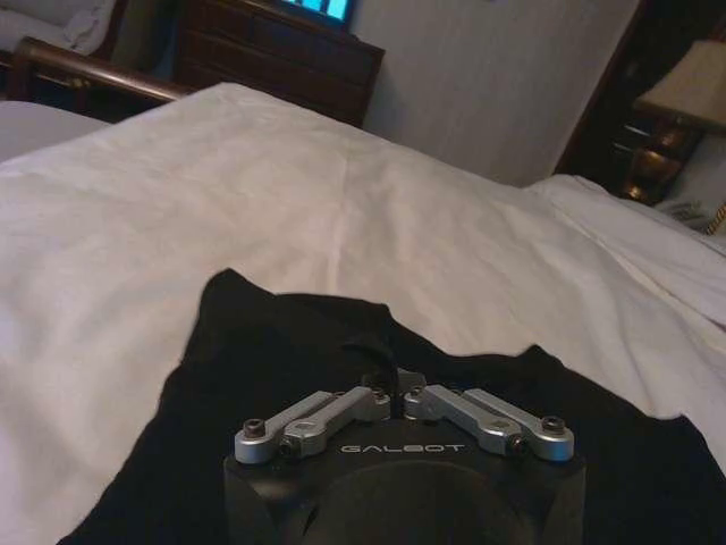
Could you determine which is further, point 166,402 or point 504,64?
point 504,64

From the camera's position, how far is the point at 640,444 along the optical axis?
14.54 inches

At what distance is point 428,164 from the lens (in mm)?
1206

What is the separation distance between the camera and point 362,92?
266.6cm

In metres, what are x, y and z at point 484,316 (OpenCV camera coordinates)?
(0.132, 0.042, 0.495)

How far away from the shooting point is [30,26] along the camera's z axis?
7.778 ft

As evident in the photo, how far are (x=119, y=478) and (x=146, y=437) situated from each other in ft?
0.083

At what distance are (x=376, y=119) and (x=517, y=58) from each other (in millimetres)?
1060

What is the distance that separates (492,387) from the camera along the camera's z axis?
1.208ft

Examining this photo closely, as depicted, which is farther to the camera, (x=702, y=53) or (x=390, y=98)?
(x=390, y=98)

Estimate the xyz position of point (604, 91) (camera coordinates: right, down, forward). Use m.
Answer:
(1.665, -1.301, 3.109)

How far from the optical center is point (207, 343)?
304mm

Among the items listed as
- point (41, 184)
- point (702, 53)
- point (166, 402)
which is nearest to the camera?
point (166, 402)

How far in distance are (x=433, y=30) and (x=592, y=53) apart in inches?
44.79

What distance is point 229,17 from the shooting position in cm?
245.3

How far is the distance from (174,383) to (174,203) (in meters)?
0.285

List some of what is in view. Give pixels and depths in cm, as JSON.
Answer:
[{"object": "shirt", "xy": [284, 374], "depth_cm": 28.1}]

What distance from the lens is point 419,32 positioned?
2978 millimetres
